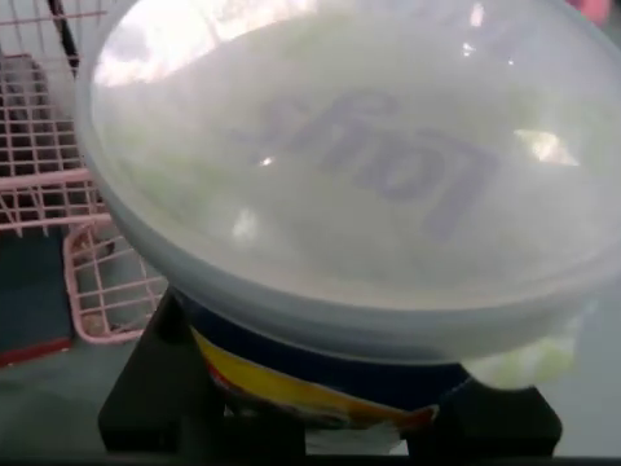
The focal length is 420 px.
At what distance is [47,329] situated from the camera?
2.710 ft

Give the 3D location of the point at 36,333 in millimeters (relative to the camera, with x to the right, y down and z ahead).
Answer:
(-558, 206, 819)

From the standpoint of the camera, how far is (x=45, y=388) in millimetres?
868

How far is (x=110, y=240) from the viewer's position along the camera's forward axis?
0.989 m

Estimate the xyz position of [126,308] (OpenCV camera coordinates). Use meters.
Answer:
(-0.410, 0.170, 0.912)

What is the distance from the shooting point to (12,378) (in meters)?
0.858

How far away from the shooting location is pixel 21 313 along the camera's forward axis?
0.824 metres

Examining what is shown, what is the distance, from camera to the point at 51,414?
0.853m

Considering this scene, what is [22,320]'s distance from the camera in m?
0.821

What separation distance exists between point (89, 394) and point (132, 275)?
0.272 metres

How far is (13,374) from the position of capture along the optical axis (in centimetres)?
86.2

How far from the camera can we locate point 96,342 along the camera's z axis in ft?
2.751

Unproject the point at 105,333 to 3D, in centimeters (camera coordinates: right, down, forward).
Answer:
(-42.9, 21.1, 85.3)
